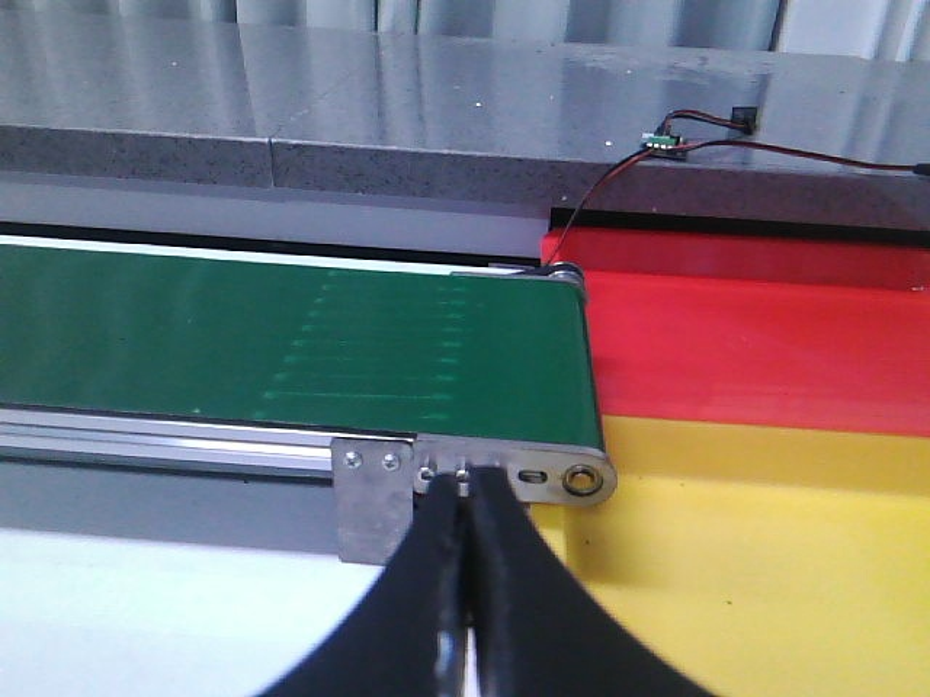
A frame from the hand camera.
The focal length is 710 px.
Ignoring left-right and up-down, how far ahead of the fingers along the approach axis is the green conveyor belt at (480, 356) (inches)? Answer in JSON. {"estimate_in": 8.7}
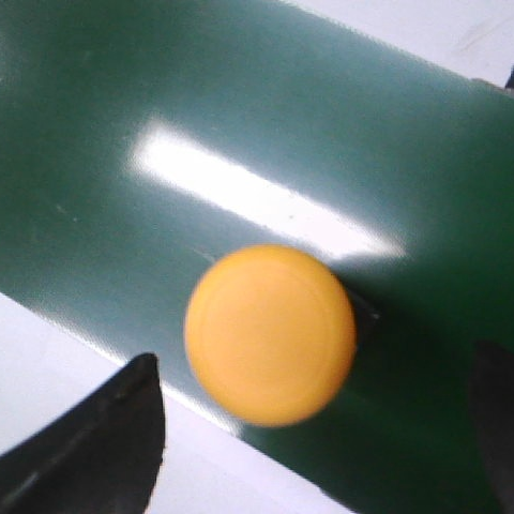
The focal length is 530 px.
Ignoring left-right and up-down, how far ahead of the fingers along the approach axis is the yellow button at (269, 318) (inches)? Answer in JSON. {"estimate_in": 0.5}
